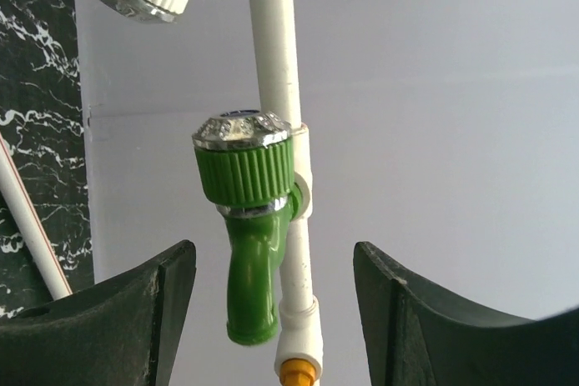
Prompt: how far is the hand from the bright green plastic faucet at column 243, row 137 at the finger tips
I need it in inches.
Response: About 1.9 inches straight-line.

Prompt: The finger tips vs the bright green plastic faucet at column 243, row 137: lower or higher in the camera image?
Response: In the camera image, the finger tips appear lower than the bright green plastic faucet at column 243, row 137.

